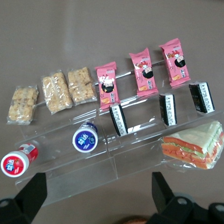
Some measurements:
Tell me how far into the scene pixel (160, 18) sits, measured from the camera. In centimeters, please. 53.6
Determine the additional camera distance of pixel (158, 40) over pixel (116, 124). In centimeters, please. 12.0
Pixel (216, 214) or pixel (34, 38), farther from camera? pixel (34, 38)
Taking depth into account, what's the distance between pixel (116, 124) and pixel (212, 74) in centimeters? 36.3
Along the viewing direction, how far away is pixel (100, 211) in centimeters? 59.3
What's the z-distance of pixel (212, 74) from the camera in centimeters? 55.9
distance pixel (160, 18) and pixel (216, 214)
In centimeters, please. 56.6
